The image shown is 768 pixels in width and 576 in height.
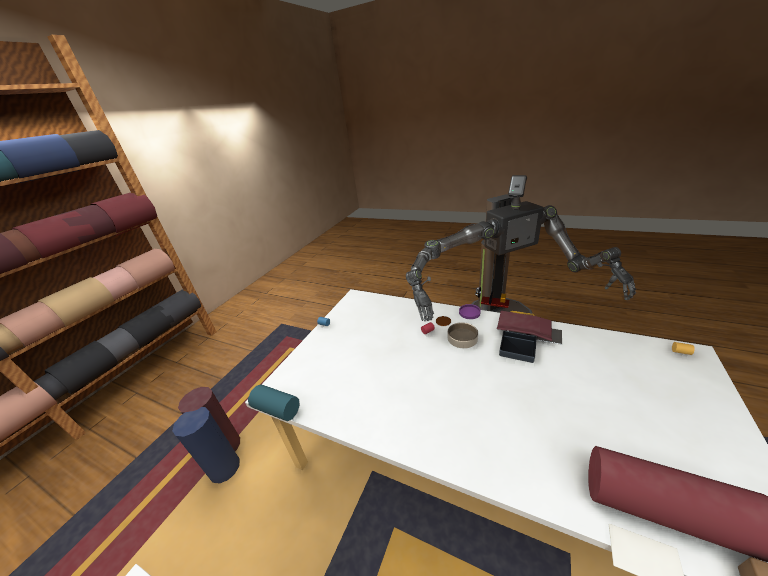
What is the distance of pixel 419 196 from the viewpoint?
6.06 meters

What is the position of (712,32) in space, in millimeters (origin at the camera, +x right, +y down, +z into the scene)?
(3764, -2927, 3564)

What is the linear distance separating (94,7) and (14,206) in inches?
69.19

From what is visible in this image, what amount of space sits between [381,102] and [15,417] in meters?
5.84

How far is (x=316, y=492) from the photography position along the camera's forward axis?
1.91 metres

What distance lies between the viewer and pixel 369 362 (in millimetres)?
1808

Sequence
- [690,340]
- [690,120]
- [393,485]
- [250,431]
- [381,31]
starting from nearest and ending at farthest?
[393,485], [250,431], [690,340], [690,120], [381,31]

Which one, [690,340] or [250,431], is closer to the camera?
[250,431]

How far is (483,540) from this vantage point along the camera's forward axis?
1.61 m

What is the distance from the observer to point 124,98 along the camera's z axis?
9.154ft

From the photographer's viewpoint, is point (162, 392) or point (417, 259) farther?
point (162, 392)

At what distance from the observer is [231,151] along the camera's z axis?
381.7cm

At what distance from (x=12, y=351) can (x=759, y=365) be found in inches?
211.48

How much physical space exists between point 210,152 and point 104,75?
3.405 ft

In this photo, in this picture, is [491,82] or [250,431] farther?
[491,82]

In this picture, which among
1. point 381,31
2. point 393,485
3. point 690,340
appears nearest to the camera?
point 393,485

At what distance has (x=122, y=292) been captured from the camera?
8.515 ft

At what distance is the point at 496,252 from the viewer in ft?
7.50

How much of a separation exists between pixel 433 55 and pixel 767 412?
17.908 feet

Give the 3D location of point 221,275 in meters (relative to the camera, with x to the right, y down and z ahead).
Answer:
(-2.049, -0.158, 3.922)

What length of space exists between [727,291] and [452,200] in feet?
12.64

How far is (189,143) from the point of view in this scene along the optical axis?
335.3 centimetres

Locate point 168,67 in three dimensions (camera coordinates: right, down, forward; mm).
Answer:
(-2129, -2179, 3074)
